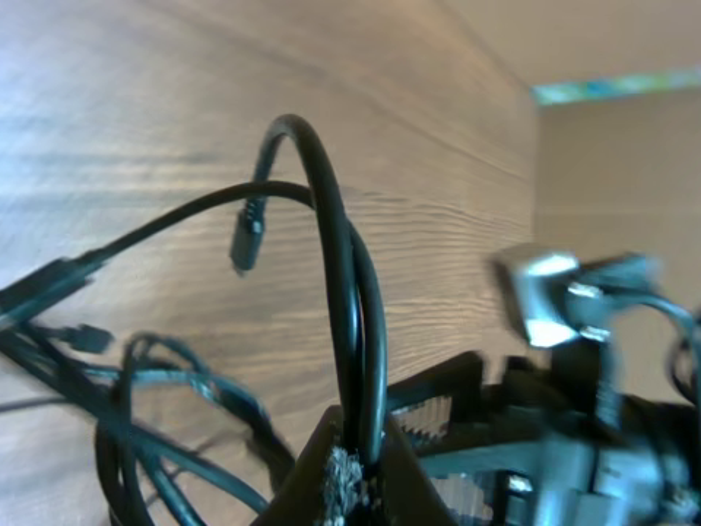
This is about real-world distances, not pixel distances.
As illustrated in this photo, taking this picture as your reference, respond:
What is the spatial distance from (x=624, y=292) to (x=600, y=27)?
2.011 ft

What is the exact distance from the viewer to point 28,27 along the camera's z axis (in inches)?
9.87

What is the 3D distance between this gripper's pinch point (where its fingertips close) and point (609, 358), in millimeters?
144

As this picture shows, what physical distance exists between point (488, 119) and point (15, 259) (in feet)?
2.167

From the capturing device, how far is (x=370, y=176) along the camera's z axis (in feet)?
1.628

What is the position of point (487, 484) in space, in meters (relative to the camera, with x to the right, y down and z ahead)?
(0.053, 0.086, 0.181)

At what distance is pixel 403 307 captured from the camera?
0.561 m

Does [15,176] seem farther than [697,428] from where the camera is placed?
Yes

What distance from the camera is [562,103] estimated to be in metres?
0.915

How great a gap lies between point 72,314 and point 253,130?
184 millimetres

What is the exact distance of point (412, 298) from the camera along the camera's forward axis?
1.900 feet

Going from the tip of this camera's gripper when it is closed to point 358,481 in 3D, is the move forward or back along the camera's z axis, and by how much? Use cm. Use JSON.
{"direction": "back", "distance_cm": 2.4}

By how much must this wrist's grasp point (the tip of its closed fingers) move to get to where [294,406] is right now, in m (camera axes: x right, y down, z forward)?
(-0.052, 0.094, 0.329)

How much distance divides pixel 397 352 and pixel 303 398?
0.160m

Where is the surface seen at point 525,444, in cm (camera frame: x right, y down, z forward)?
(6.5, 6.7, 17.3)

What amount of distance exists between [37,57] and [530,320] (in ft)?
0.923

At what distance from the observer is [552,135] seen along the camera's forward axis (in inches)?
36.44

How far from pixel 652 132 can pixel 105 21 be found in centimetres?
87.5

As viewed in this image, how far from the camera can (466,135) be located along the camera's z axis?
0.675m

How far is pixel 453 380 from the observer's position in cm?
24.5

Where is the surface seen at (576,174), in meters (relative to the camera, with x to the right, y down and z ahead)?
(0.435, -0.170, 0.897)

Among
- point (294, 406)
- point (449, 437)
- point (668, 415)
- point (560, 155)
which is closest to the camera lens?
point (449, 437)

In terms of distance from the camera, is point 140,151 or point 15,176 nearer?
point 15,176

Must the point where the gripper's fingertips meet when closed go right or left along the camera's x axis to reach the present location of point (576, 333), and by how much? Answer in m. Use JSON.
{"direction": "right", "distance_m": 0.092}

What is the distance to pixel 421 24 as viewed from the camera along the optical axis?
560 mm

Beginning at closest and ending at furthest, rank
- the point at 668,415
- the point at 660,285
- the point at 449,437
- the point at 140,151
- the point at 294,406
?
the point at 449,437 → the point at 668,415 → the point at 140,151 → the point at 294,406 → the point at 660,285

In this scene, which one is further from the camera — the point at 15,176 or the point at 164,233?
the point at 164,233
